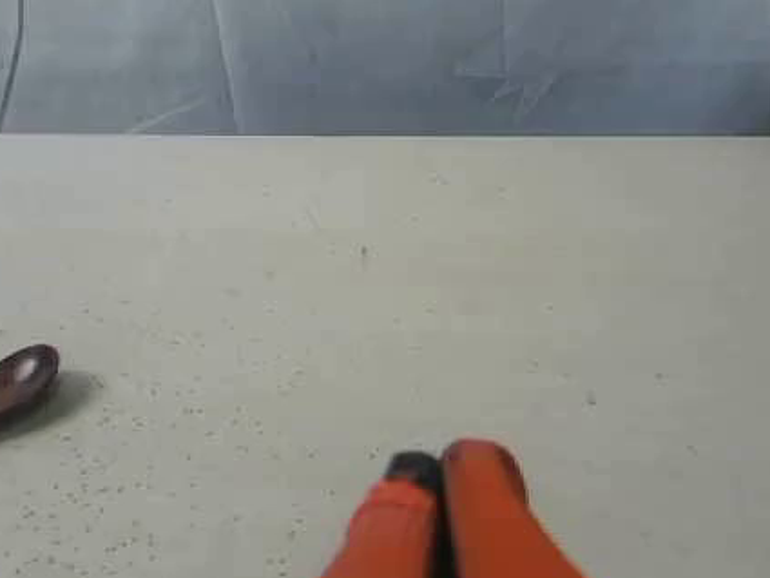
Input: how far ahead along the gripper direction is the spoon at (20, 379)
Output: 10.7 inches
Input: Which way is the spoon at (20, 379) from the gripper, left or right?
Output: Left
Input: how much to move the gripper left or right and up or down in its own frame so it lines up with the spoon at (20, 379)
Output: Left: 7.4 inches, then down: 4.5 inches
